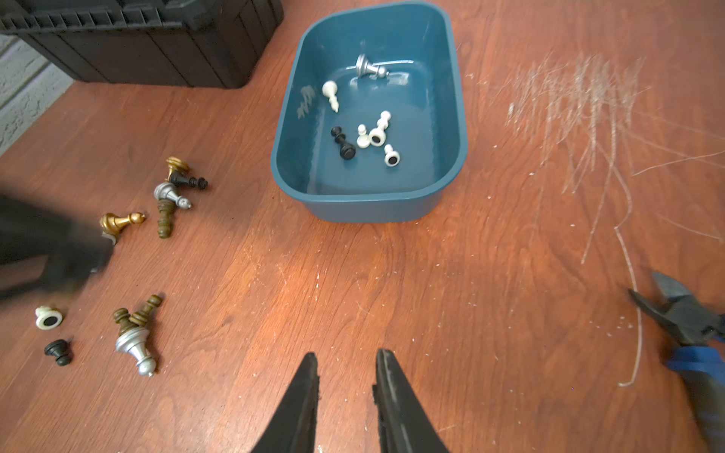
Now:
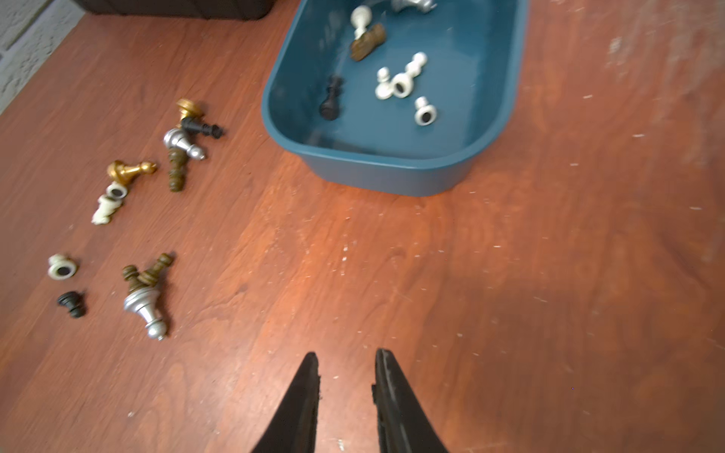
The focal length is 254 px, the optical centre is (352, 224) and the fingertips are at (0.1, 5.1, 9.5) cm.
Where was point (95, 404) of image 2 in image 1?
[82, 449]
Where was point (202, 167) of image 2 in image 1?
[189, 215]
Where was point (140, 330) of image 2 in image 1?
[129, 369]
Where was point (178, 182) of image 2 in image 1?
[166, 230]
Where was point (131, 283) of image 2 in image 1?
[122, 325]
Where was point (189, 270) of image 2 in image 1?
[177, 309]
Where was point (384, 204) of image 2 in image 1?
[349, 236]
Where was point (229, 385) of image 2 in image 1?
[217, 411]
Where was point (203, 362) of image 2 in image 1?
[192, 392]
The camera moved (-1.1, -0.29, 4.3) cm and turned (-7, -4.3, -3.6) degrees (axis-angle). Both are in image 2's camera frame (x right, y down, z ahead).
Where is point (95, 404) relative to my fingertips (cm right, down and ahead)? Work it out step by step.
Match in image 1: (82, 449)
Lens distortion: small
Corrected for the turn = (82, 449) rotated by (7, 4.3, 3.6) degrees = (129, 372)
Shift in x = 129 - 95 = 34 px
Pixels from centre = 129 - 352 = -223 px
Depth = (focal length · move right - pixels from centre · move ahead) / shift = (254 · (-1.1) - (-223) · 4.3) / 34 = (-279.4 - (-958.9)) / 34 = 679.5 / 34 = 20.0 cm
Right of the camera ≈ -20.3 cm
Down from the camera ≈ 13.3 cm
From the fingertips = (right, down, depth) - fingertips = (-20.3, 13.3, 20.0) - (0.1, 5.1, 9.5) = (-20.4, 8.2, 10.5) cm
Is that point where the fingertips would close? no
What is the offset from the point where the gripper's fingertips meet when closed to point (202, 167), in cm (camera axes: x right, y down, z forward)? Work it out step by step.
Match in image 1: (189, 215)
Lens distortion: small, but non-square pixels can throw off triangulation
Depth by eye ≈ 26.3 cm
Right of the camera ≈ -15.5 cm
Down from the camera ≈ -5.4 cm
From the fingertips = (right, down, depth) - fingertips = (-15.5, -5.4, 26.3) - (0.1, 5.1, 9.5) = (-15.6, -10.5, 16.8) cm
Is that point where the fingertips would close? no
